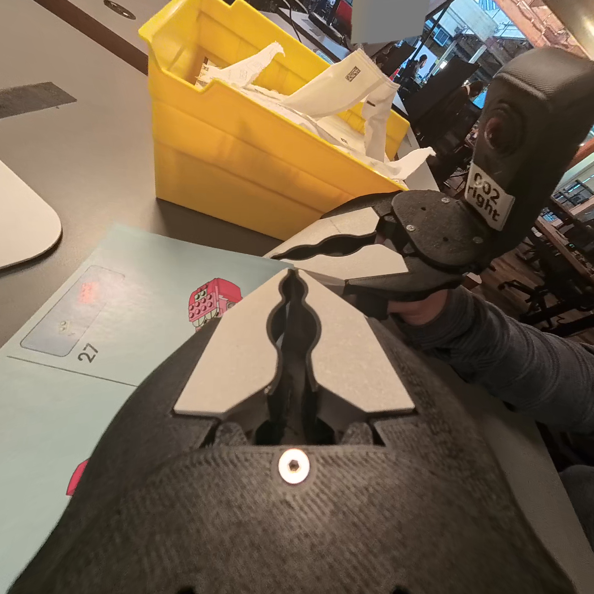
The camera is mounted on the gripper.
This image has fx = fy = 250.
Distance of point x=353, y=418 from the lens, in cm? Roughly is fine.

Around 7 centimeters

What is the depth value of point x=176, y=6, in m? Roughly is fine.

Around 0.16 meters

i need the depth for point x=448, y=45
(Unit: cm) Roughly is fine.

Around 453 centimeters

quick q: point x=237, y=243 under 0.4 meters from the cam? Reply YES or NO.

YES

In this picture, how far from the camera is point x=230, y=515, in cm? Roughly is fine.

Around 4 centimeters

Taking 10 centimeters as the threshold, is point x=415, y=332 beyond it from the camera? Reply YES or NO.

YES

